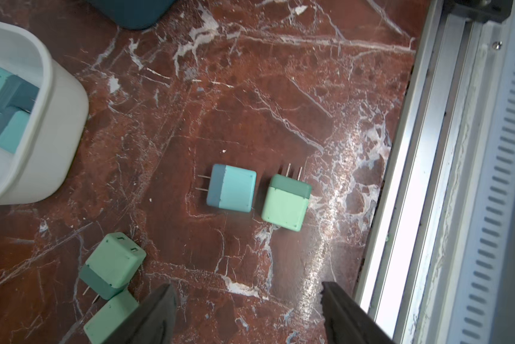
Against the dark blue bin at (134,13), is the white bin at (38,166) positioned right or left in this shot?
left

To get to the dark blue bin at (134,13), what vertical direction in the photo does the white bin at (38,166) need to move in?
up

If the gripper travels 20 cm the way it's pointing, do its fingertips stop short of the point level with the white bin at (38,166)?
no

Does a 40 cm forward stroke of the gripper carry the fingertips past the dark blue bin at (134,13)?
yes

